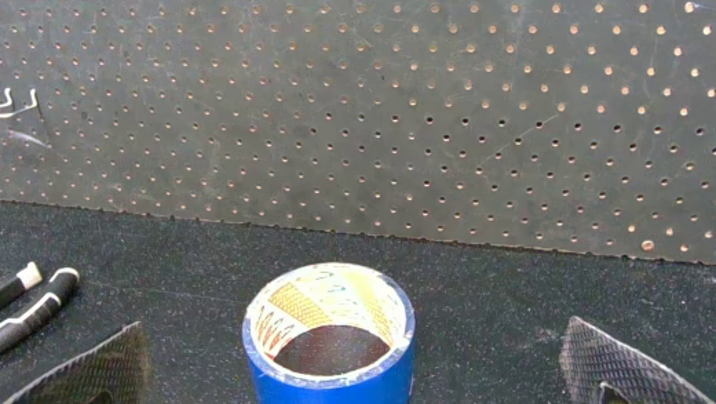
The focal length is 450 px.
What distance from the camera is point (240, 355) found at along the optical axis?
0.29 metres

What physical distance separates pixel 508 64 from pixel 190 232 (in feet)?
0.97

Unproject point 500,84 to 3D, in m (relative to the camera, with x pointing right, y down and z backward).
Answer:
(0.100, -0.082, -0.315)

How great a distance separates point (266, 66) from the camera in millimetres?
343

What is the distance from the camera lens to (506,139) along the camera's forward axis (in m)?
0.33

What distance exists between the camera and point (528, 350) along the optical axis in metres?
0.28

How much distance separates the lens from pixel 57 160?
1.392 feet

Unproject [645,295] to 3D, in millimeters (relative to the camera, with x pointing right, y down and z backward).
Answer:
(202, 66, -318)

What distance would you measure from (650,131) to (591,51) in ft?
0.23

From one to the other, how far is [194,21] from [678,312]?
40.2 cm

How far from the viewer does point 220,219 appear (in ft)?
1.36

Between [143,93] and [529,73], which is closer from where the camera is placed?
[529,73]

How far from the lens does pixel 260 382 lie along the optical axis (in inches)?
9.07

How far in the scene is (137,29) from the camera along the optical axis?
351 mm

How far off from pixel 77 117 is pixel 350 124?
25.0 cm

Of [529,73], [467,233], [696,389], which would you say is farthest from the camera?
[467,233]

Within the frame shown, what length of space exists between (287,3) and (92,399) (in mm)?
299

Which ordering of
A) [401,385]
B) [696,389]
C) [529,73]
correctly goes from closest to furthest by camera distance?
[696,389], [401,385], [529,73]

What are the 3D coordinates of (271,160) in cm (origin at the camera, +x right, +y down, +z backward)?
(-7.2, -3.5, -37.8)

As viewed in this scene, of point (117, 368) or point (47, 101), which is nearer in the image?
point (117, 368)

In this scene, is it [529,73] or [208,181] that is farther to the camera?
[208,181]

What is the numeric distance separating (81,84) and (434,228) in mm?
326

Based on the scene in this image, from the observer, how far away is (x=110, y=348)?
83 millimetres
